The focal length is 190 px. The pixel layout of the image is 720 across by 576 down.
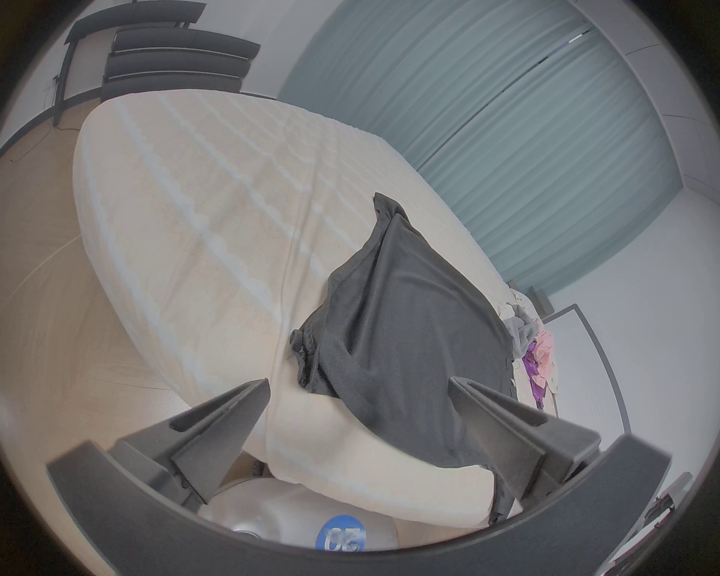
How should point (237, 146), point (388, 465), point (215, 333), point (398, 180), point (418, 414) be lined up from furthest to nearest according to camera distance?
point (398, 180) → point (237, 146) → point (418, 414) → point (388, 465) → point (215, 333)

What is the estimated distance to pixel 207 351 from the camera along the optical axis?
110 mm

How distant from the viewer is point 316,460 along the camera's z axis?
11.9cm

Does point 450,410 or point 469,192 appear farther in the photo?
point 469,192

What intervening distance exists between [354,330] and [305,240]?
0.365 ft

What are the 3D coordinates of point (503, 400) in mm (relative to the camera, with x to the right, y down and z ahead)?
(56, 43, 58)

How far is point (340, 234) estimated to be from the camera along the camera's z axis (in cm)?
26.1

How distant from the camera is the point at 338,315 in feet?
0.607

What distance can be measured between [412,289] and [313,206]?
0.619 feet

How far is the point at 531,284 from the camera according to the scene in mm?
1508

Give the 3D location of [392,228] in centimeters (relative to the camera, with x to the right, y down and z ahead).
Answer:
(6.2, -10.6, 34.3)

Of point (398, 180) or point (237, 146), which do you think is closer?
point (237, 146)

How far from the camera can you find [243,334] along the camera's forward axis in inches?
5.09

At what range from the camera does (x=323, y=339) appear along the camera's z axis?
0.526ft

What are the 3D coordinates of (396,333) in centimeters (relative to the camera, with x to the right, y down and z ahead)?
(4.6, 5.4, 22.6)

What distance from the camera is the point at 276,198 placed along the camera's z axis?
0.214 meters

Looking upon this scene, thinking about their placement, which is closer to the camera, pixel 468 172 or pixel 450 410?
pixel 450 410

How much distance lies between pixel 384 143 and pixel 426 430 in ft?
4.667

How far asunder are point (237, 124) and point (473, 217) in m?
1.683

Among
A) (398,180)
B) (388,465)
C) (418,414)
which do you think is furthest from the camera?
(398,180)

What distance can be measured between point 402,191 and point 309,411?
65.2 cm

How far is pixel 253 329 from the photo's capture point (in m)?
0.136

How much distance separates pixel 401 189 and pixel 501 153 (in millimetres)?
1258
